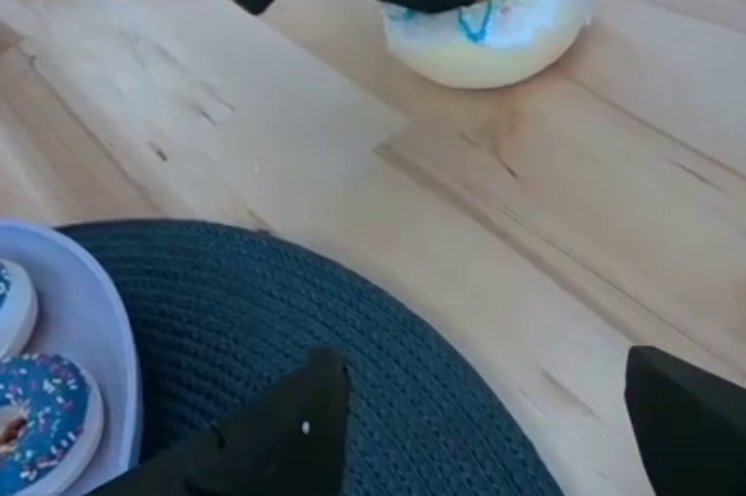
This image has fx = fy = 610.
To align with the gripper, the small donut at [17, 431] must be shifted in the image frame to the right.
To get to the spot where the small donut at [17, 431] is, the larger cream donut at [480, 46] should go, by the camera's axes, 13.8 cm to the left, 13.0 cm down and 5.2 cm back.
